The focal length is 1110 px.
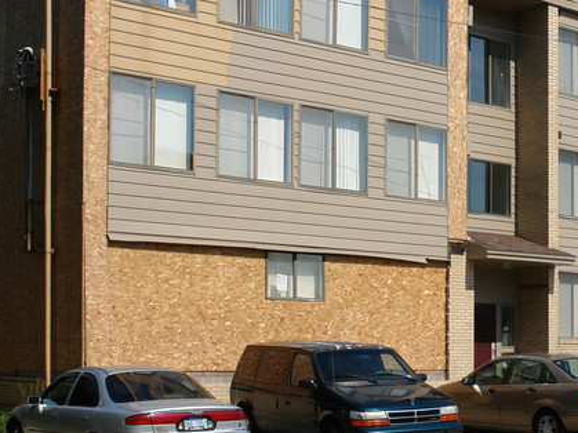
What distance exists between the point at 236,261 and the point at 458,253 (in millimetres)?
5597

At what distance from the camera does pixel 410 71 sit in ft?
79.7

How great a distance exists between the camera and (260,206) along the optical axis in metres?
21.9

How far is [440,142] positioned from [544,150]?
11.1ft

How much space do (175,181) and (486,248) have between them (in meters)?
7.46

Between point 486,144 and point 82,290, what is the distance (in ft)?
37.0

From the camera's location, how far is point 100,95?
20.4 meters

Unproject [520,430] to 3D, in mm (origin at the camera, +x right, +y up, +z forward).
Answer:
(4100, -3820, 19536)

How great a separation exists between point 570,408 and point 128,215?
8.47 meters

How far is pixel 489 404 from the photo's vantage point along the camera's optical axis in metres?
19.9

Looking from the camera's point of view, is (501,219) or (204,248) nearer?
(204,248)

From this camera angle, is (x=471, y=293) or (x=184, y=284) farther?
(x=471, y=293)

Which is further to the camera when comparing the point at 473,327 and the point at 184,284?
the point at 473,327

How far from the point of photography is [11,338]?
23388mm

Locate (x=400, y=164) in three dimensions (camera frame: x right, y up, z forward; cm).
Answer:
(242, 112, 2410)

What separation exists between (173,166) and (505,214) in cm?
986

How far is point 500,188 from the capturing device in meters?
27.5

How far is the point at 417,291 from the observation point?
24.0 metres

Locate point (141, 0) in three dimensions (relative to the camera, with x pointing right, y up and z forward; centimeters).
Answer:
(-268, 398, 2100)

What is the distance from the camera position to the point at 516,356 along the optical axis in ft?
65.0

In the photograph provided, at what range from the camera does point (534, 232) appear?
2687cm
